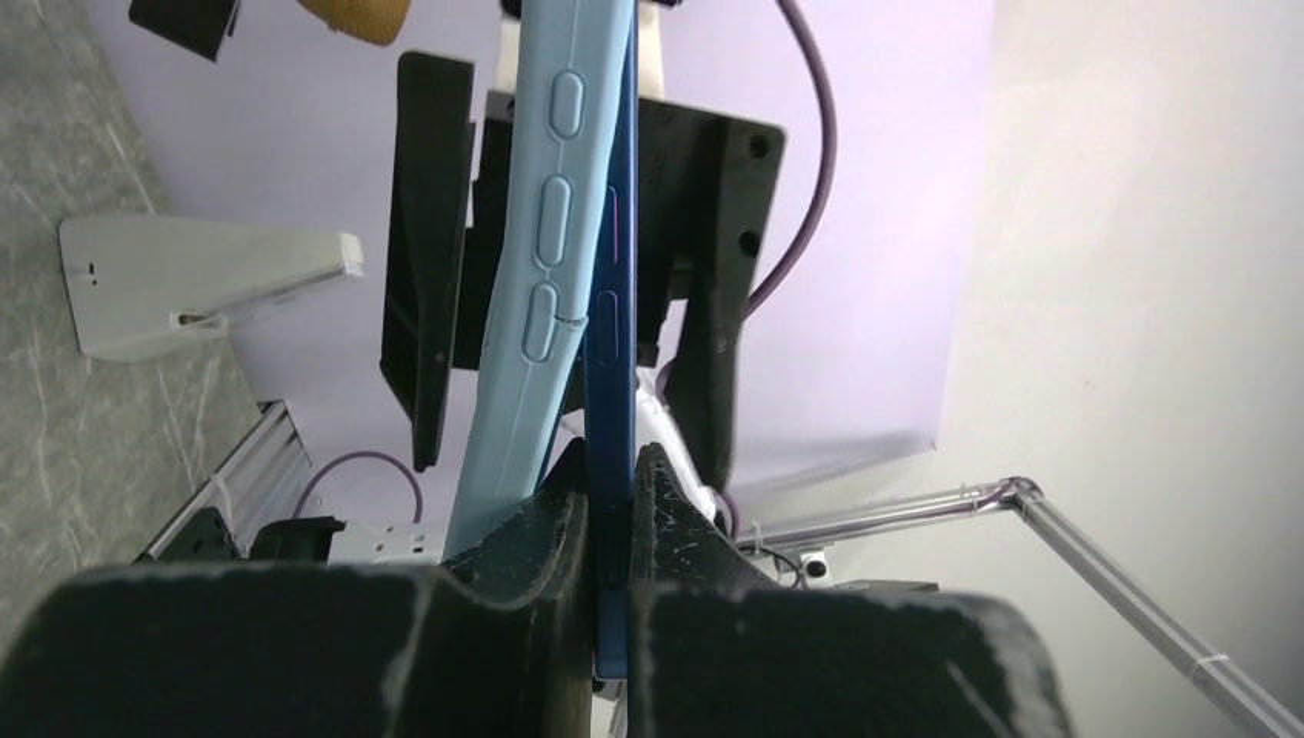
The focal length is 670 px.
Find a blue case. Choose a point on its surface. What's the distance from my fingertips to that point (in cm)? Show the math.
Where the fingertips would meet: pixel (623, 451), depth ~ 14.9 cm
Blue case: pixel (572, 29), depth ~ 8.8 cm
Ahead = object depth - fingertip depth = 8.8 - 14.9 = -6.1 cm
Right of the fingertips ~ -0.4 cm
Down from the fingertips ~ -6.3 cm
Straight-line distance = sqrt(ahead**2 + right**2 + down**2) = sqrt((-6.1)**2 + (-0.4)**2 + (-6.3)**2) = 8.8 cm
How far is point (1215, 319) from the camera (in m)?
1.02
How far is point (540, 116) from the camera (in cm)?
9.1
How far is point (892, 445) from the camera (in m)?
1.00
